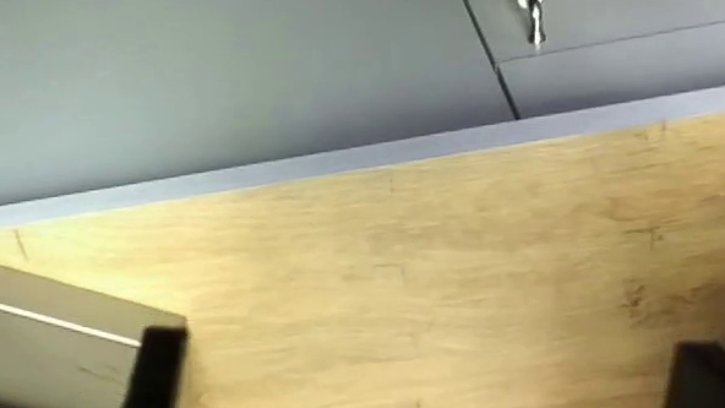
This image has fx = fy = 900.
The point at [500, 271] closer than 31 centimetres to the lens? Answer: No.
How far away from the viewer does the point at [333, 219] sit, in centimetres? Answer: 53.1 centimetres.
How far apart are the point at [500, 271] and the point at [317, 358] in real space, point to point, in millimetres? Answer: 128 millimetres.
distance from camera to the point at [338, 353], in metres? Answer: 0.580 metres.
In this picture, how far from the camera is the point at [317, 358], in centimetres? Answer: 58.2 centimetres.
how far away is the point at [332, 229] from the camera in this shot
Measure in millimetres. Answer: 533 millimetres.
